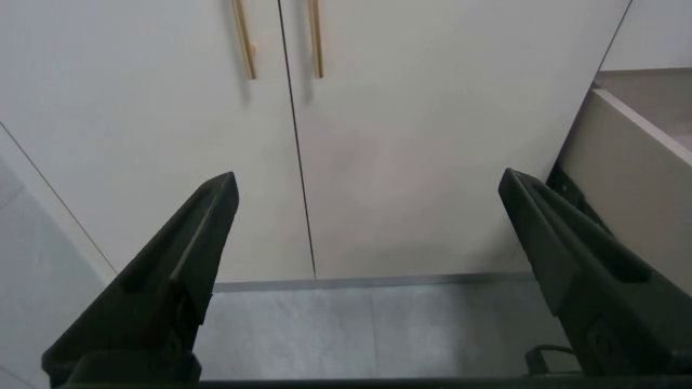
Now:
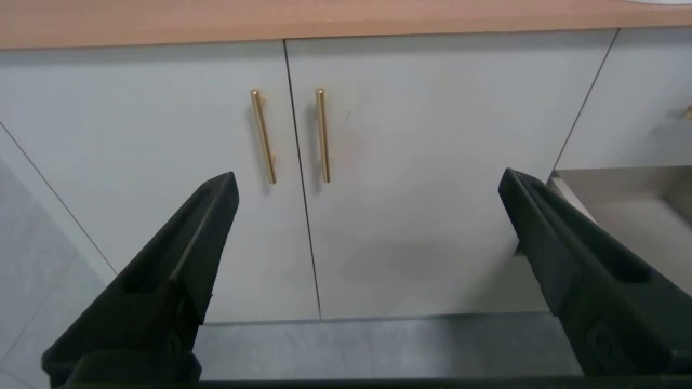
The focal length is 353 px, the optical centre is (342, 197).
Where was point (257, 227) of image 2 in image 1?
[238, 152]
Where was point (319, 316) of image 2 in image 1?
[314, 276]
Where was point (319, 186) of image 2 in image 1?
[310, 92]
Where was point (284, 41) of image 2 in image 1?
out of view
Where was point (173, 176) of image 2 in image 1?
[131, 76]
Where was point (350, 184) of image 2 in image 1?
[348, 89]
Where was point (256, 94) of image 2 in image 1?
out of view
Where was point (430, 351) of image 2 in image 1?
[440, 319]
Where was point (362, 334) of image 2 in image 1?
[363, 301]
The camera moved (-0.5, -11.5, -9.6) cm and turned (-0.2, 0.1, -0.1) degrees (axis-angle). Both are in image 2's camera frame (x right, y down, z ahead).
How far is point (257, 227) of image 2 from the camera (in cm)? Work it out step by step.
Same point in image 1: (238, 152)
Lens distortion: small
Corrected for the turn = (238, 152) rotated by (0.2, -0.1, 0.1) degrees = (237, 151)
Shift in y = 151 - 227 = -76 px
Pixels from centre = 151 - 197 = -46 px
Depth = (focal length · move down - pixels from centre · move ahead) / shift = (353 · (-11.5) - (-46) · (-9.6)) / (-76) = (-4059.5 - 441.6) / (-76) = -4501.1 / (-76) = 59.2 cm
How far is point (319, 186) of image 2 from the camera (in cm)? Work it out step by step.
Same point in image 1: (310, 92)
Lens distortion: small
Corrected for the turn = (310, 92) rotated by (0.2, -0.1, 0.1) degrees = (310, 91)
Shift in y = 91 - 186 = -95 px
Pixels from centre = 91 - 197 = -106 px
Depth = (focal length · move down - pixels from centre · move ahead) / shift = (353 · (-11.5) - (-106) · (-9.6)) / (-95) = (-4059.5 - 1017.6) / (-95) = -5077.1 / (-95) = 53.4 cm
